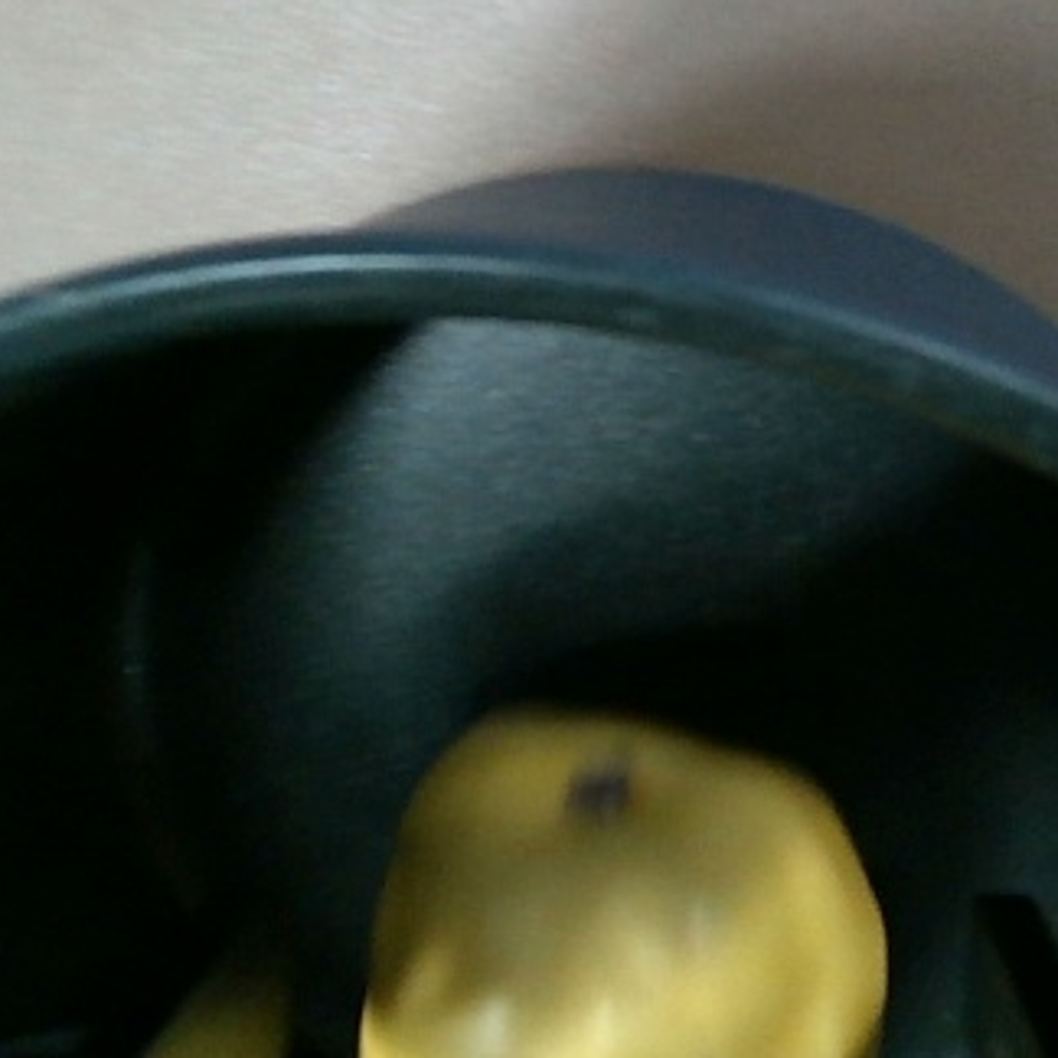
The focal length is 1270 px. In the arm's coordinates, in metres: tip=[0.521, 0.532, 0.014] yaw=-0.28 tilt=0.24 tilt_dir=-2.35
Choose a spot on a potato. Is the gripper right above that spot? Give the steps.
Potato: pixel (635, 971)
Where the gripper would land: (637, 928)
Error right in the image ≈ 0.005 m
Error up in the image ≈ 0.017 m (measured parallel to the ground, though from here the point appears below the landing spot)
Image right, in the arm's axes = (cos(yaw), sin(yaw)) = (cos(-0.28), sin(-0.28)) = (0.961, -0.276)
Image up, in the arm's axes = (-sin(yaw), cos(yaw)) = (0.276, 0.961)
Move = error right * image right + error up * image up = 0.005 * (0.961, -0.276) + 0.017 * (0.276, 0.961) = (0.009, 0.015) m
Target = tip + move = (0.521, 0.532) + (0.009, 0.015) = (0.530, 0.547) m
Length of the move = sqrt(0.009^2 + 0.015^2) = 0.017 m
Lined up (within 0.02 m)? 0.017 < 0.02, so yes
